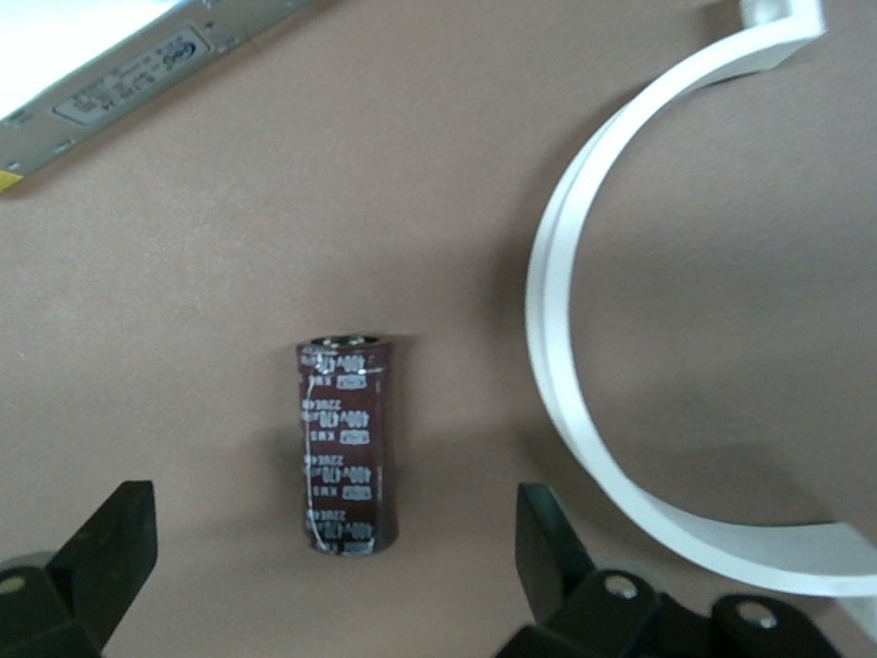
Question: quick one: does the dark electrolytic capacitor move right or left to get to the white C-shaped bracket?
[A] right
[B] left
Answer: A

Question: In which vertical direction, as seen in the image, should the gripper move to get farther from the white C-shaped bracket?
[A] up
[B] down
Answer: A

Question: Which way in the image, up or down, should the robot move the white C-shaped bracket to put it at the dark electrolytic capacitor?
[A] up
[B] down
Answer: A

